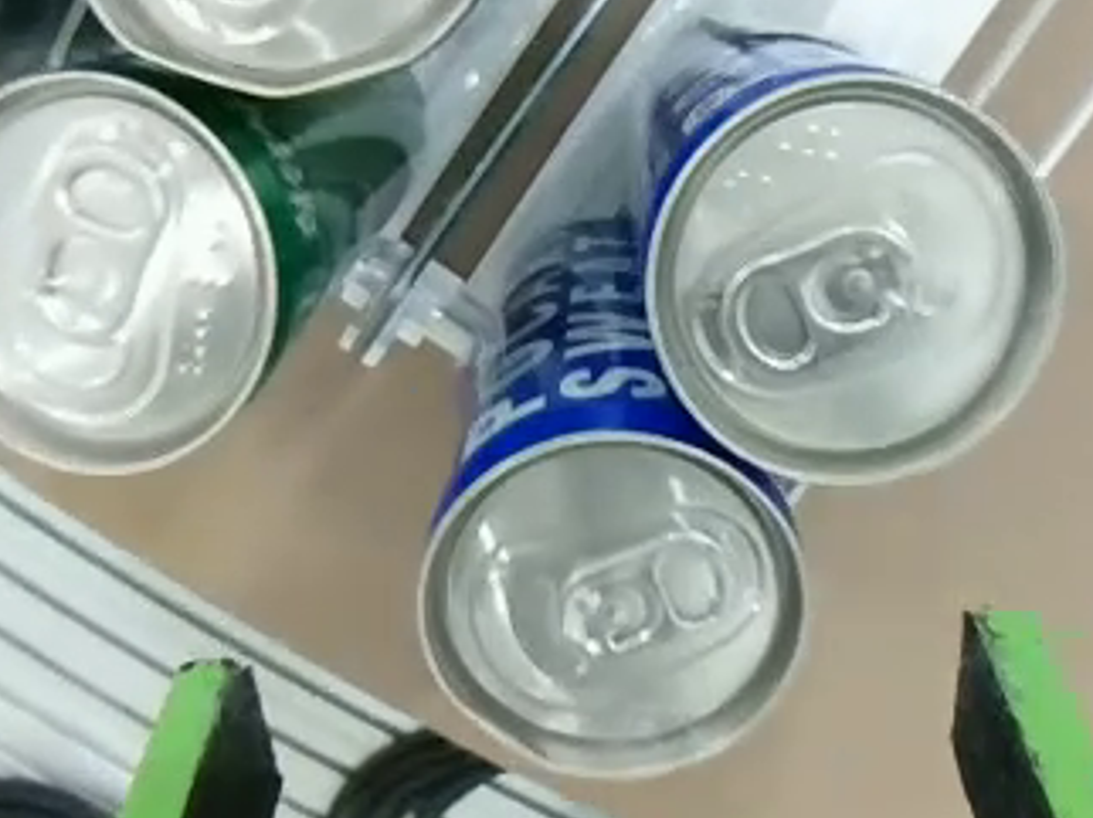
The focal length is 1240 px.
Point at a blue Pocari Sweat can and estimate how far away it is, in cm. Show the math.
Position in the image: (612, 585)
Edge pixels: (422, 607), (717, 445)
Size in pixels = √((717 − 422)² + (607 − 445)²) = 337 px
True size ≈ 4.4 cm
Depth = focal length × true size / size in pixels = 1240 × 4.4 / 337 = 16.2 cm
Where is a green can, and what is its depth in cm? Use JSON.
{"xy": [130, 235], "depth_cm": 13.9}
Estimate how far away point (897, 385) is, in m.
0.15
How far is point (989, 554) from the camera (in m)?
0.32
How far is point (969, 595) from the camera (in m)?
0.32
